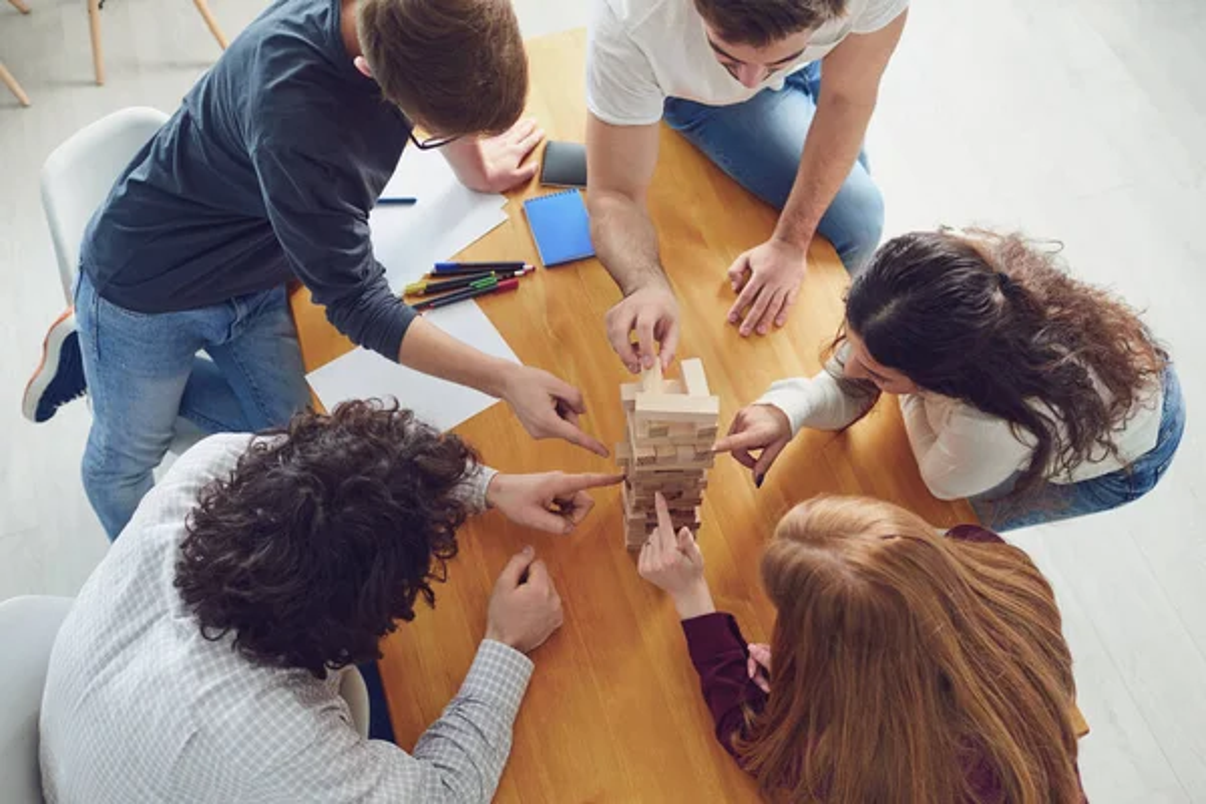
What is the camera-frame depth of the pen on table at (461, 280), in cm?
163.3
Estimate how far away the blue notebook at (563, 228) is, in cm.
169.0
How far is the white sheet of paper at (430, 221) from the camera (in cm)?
171.8
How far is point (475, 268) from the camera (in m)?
1.642
